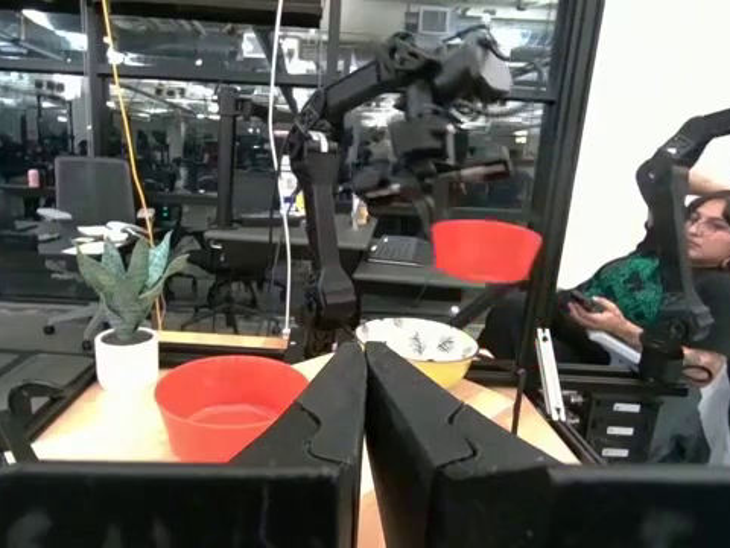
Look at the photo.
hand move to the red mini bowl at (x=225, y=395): left 3.7in / down 7.6in / forward 11.2in
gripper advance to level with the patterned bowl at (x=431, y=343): 15.0in
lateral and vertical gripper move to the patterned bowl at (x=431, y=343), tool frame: right 4.3in / down 7.5in
